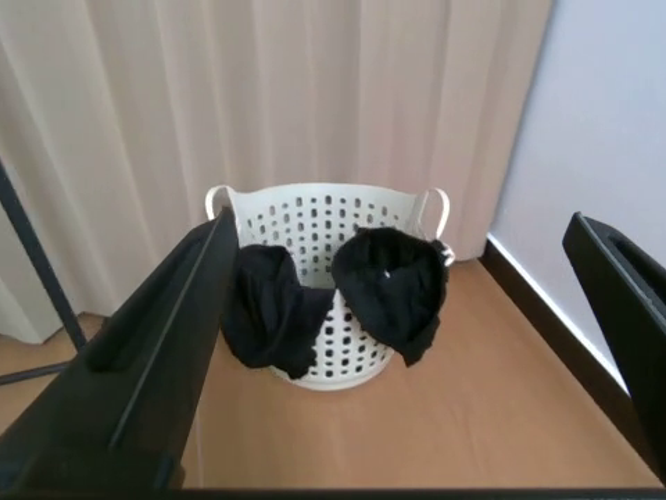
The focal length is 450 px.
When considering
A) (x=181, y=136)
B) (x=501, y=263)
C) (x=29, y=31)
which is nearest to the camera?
(x=29, y=31)

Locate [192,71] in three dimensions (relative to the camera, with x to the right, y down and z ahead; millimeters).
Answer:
(-253, -324, 835)

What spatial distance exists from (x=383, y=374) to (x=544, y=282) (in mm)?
465

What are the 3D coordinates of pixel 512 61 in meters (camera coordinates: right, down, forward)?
(0.399, -0.417, 0.963)

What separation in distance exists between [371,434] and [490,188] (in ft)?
2.26

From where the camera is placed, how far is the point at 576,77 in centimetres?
88.1

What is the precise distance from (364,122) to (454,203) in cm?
35.5

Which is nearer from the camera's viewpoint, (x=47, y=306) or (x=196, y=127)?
(x=196, y=127)

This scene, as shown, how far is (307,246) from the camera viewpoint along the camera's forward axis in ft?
3.74

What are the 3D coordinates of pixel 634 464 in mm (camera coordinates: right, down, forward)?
(607, 432, 847)

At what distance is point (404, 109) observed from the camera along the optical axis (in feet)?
3.21

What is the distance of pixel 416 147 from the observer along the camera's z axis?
1044 mm

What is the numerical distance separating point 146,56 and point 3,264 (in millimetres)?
518

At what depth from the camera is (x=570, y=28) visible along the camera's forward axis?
0.87 metres

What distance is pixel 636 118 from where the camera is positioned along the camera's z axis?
764 mm

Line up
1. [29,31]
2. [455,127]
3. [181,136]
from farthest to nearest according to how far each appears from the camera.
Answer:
1. [455,127]
2. [181,136]
3. [29,31]

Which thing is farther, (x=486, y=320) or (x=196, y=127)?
(x=486, y=320)

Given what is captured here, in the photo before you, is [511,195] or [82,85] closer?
[82,85]

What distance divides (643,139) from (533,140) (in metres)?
0.30

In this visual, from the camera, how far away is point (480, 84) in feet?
3.23

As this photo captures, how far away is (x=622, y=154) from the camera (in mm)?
806

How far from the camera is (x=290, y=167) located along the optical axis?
1.02 m

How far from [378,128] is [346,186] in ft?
0.51
